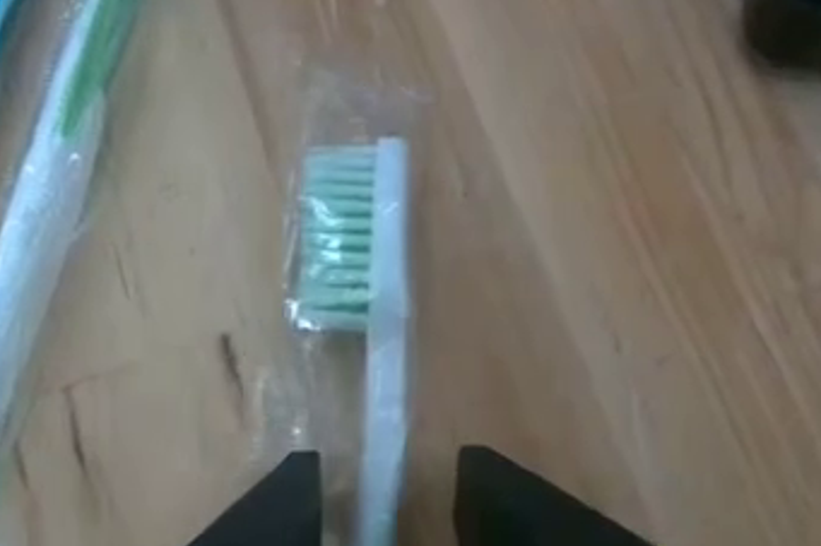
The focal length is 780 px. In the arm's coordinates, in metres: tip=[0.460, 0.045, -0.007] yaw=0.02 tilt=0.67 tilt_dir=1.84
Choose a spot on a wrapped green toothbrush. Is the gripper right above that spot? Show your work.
Wrapped green toothbrush: pixel (357, 316)
Where the gripper would land: (398, 471)
Gap right in the picture ≈ -0.005 m
Gap up in the picture ≈ 0.023 m
Picture right, in the arm's axes = (cos(yaw), sin(yaw)) = (cos(0.02), sin(0.02)) = (1.000, 0.020)
Picture up, in the arm's axes = (-sin(yaw), cos(yaw)) = (-0.020, 1.000)
Move = gap right * picture right + gap up * picture up = -0.005 * (1.000, 0.020) + 0.023 * (-0.020, 1.000) = (-0.005, 0.023) m
Target = tip + move = (0.460, 0.045) + (-0.005, 0.023) = (0.455, 0.068) m
Distance to move = sqrt((-0.005)^2 + 0.023^2) = 0.024 m
Lined up (within 0.02 m)? 0.024 >= 0.02, so no
